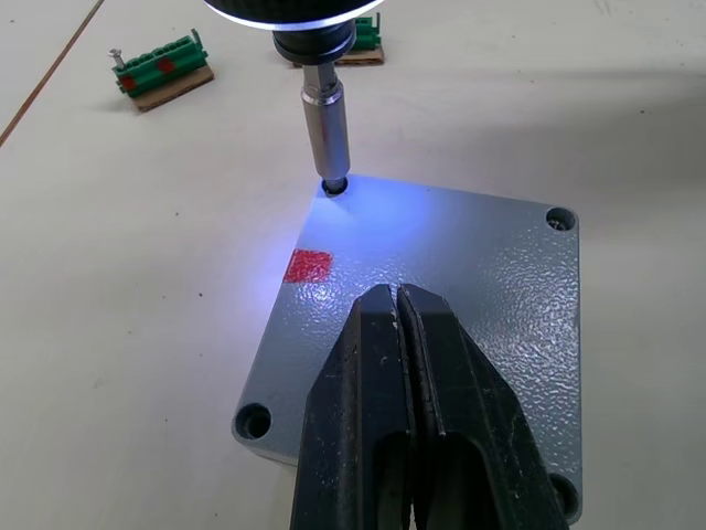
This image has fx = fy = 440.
**Question:** I'd like the distance from the camera to the spot at pixel (432, 199). A rough figure will do. Tell me briefly.
**Answer:** 0.12 meters.

**Question:** What is the depth value of the lid at pixel (463, 287)? A rough figure will do. Answer in a sentence.
**Answer:** It's about 0.11 meters away.

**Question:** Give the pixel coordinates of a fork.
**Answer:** I don't see any fork in this image.

**Question:** I want to know how far the spot at pixel (374, 330) is from the spot at pixel (382, 194). A rough figure will do. Tell me briefly.
**Answer:** 0.06 meters

